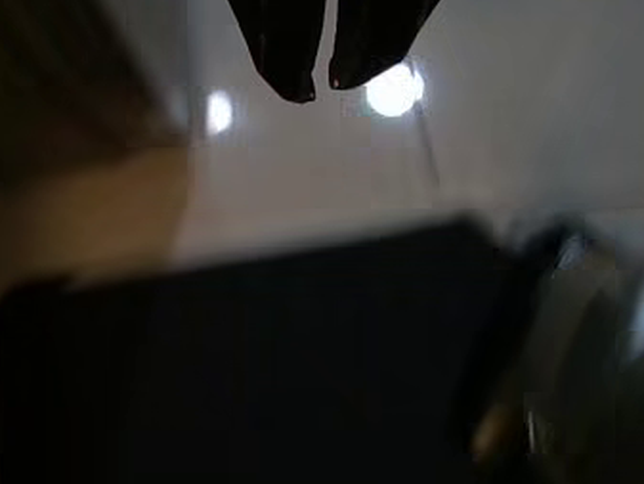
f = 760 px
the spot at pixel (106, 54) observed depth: 0.527 metres
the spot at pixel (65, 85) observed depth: 0.573 metres
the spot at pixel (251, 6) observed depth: 0.084 metres
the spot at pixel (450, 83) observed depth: 0.734 metres
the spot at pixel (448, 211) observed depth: 0.706 metres
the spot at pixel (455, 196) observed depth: 0.711 metres
